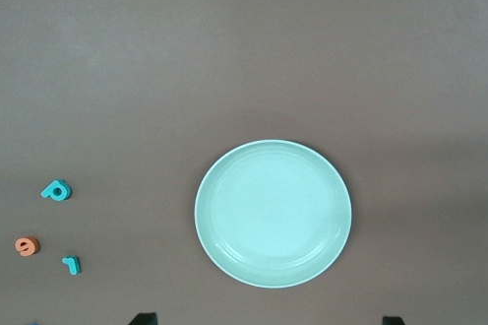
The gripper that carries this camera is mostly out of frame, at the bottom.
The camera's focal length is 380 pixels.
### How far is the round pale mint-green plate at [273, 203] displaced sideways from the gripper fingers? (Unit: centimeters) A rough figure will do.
Best guess: 2 cm left.

